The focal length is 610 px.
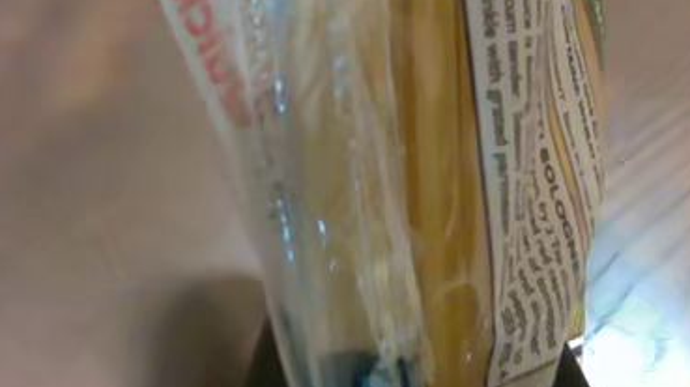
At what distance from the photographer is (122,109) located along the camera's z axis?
0.196m

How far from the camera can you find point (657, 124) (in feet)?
0.533

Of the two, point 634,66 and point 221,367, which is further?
point 221,367

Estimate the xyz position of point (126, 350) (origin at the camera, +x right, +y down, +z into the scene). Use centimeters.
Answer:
(-7.2, 5.2, 22.5)

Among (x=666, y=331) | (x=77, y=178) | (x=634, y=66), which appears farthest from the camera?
(x=77, y=178)

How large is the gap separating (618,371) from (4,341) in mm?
208

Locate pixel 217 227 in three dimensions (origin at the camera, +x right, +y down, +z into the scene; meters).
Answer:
(-0.039, 0.010, 0.203)

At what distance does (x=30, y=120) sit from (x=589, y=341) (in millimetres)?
189

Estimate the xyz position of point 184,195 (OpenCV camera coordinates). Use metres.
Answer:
(-0.049, 0.000, 0.201)

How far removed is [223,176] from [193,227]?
2.0 cm

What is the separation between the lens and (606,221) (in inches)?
6.89

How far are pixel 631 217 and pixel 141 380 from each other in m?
0.173

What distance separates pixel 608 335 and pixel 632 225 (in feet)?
0.124

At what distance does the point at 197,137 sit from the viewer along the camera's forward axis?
194 mm

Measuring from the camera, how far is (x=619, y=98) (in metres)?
0.163

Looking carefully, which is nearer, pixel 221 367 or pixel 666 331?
pixel 666 331

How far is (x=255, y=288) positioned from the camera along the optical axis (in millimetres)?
207

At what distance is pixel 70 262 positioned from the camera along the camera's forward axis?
0.218 m

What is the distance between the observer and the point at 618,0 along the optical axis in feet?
0.506

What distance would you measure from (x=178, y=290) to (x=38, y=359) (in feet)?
0.198

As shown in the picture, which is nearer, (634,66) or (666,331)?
(634,66)

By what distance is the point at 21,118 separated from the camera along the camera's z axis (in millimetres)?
205

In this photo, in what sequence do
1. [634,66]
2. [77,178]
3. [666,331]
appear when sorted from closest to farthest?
[634,66] < [666,331] < [77,178]
